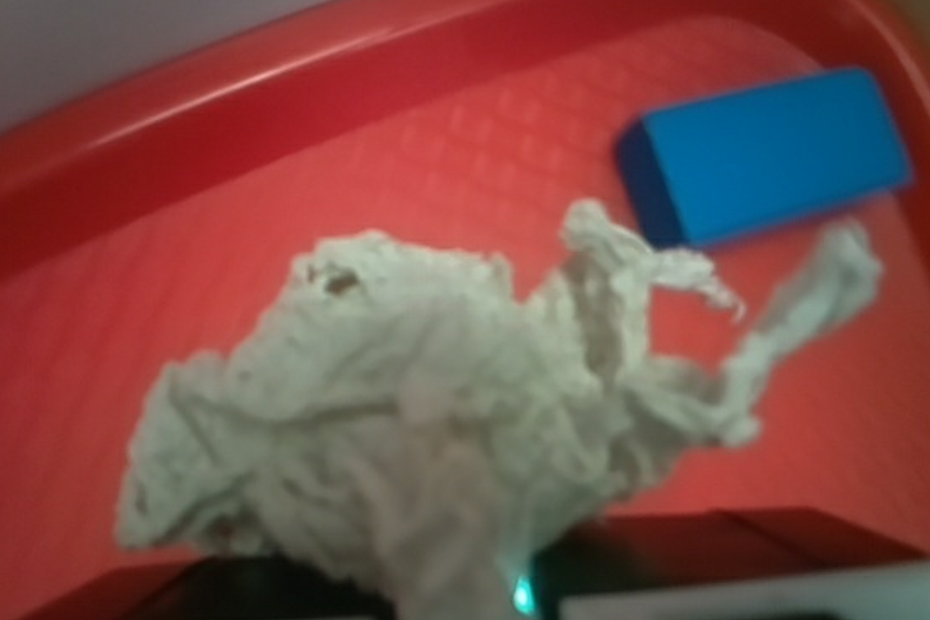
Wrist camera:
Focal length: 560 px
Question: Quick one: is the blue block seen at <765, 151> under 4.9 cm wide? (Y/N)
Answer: Y

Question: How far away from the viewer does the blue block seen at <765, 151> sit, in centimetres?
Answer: 11.3 cm

